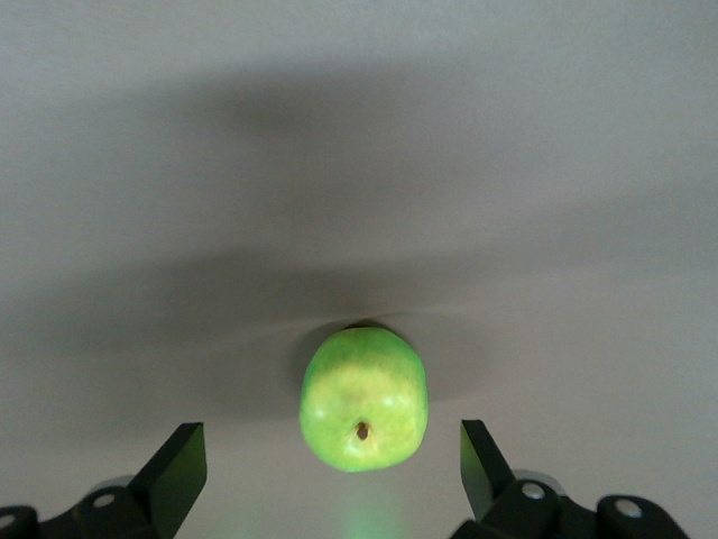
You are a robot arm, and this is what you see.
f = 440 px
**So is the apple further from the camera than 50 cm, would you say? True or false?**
false

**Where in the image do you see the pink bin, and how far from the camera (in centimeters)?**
The camera can't see the pink bin from here.

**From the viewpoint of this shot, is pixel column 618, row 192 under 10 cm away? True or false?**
false

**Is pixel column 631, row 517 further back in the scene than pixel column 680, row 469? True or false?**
false

